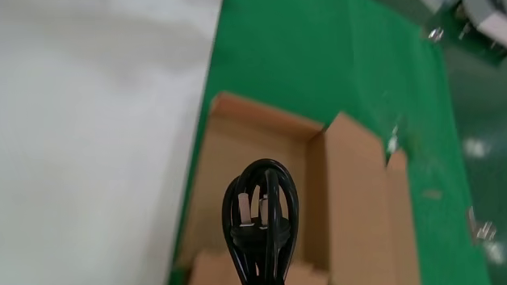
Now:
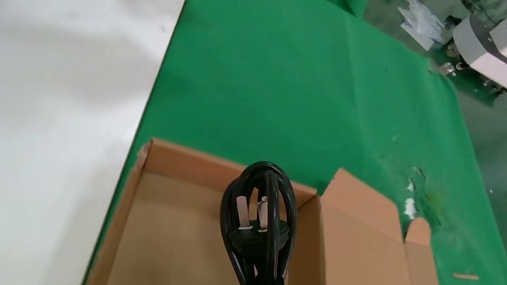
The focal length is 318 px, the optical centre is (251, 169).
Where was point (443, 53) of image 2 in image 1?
[451, 15]
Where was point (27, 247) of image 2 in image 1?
[154, 156]
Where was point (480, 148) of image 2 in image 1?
[482, 109]
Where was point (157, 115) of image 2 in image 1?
[215, 77]
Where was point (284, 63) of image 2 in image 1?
[299, 37]
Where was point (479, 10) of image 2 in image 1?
out of view
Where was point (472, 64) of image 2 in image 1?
[478, 26]
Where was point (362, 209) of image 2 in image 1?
[355, 141]
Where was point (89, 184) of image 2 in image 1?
[181, 121]
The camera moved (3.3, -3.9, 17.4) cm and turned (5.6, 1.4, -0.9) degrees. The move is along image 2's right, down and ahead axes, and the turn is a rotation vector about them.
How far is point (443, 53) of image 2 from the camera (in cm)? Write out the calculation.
In image 1: (451, 15)
Lens distortion: small
With the camera's turn undone = (451, 15) rotated by (-5.6, -1.4, 0.9) degrees = (435, 57)
Shift in x = 435 - 443 = -8 px, too small to triangulate
Depth ≈ 252.7 cm
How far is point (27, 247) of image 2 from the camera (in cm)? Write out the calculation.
In image 1: (154, 156)
Lens distortion: small
With the camera's turn undone = (154, 156) rotated by (-5.6, -1.4, 0.9) degrees = (145, 186)
Shift in x = 145 - 27 = 118 px
Pixels from centre = 145 - 251 = -106 px
Depth = (focal length × move right - pixels from centre × move ahead) / shift = (318 × 3.3 - (-106) × 17.4) / 118 = (1049.4 - (-1844.4)) / 118 = 2893.8 / 118 = 24.5 cm
